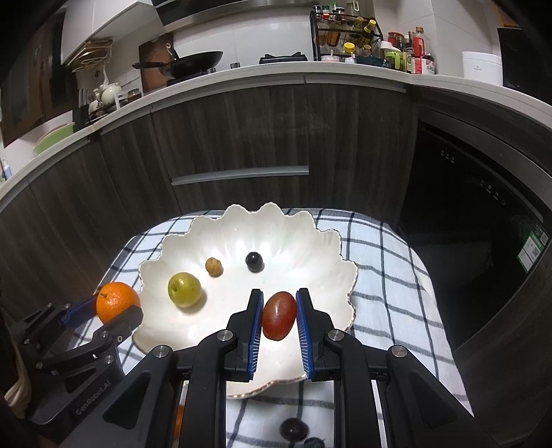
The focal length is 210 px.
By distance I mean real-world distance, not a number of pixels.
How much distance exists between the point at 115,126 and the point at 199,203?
570 millimetres

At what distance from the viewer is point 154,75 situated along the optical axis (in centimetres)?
88.5

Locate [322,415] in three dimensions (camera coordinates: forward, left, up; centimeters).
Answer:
(15.9, -4.4, -18.3)

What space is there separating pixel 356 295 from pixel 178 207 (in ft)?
2.940

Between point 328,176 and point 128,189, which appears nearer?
point 328,176

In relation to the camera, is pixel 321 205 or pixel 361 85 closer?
pixel 361 85

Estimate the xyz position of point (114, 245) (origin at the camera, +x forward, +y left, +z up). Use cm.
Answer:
(86.9, 86.2, -4.2)

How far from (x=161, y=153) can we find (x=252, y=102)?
1.424ft

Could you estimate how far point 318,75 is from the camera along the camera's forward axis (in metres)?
0.531

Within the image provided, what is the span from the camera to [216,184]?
830 millimetres

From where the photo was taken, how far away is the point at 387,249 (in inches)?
12.73

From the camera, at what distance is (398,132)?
619mm

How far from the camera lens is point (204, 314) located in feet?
0.871

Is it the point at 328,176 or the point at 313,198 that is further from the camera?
the point at 313,198

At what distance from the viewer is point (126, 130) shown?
0.658 meters

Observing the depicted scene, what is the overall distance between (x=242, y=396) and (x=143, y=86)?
1.628 m

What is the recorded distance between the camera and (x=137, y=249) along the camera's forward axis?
0.385 metres

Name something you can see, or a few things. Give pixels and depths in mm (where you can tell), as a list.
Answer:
- red oval fruit (279, 315): 106 mm
- small tan fruit (214, 266): 309 mm
- black appliance (483, 207)
- green fruit (185, 288): 252 mm
- dark round berry (254, 261): 309 mm
